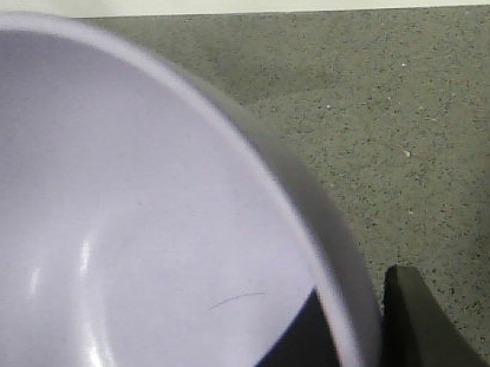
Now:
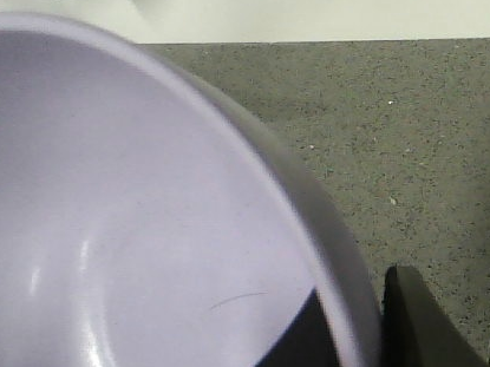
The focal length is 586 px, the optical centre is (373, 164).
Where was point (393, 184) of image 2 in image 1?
[407, 139]
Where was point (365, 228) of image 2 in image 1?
[380, 178]
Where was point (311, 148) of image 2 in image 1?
[327, 107]
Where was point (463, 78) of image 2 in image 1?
[473, 41]
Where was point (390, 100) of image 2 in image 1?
[403, 63]
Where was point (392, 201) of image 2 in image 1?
[406, 153]
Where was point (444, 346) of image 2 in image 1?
on the gripper
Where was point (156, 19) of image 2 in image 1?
out of view
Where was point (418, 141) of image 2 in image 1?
[430, 99]
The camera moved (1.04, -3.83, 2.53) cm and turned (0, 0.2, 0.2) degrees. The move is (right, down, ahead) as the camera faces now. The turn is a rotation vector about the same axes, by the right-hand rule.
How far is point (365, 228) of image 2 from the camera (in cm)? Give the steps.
Same point in image 1: (380, 178)
Lens distortion: small
Corrected for the turn = (380, 178) rotated by (0, -0.2, -0.2) degrees = (378, 178)
Shift in y = 178 - 228 = -50 px
Pixels from centre = 178 - 164 = 14 px
Depth = (focal length * move down - pixels from centre * move ahead) / shift = (586 * (-3.83) - 14 * 2.53) / (-50) = (-2244.38 - 35.42) / (-50) = -2279.8 / (-50) = 45.6 cm
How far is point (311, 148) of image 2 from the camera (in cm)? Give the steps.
Same point in image 1: (327, 107)
Lens distortion: small
Corrected for the turn = (327, 107) rotated by (0, -0.2, -0.2) degrees = (325, 107)
Shift in y = 107 - 148 = -41 px
Pixels from centre = 107 - 164 = -57 px
Depth = (focal length * move down - pixels from centre * move ahead) / shift = (586 * (-3.83) - (-57) * 2.53) / (-41) = (-2244.38 - (-144.21)) / (-41) = -2100.17 / (-41) = 51.2 cm
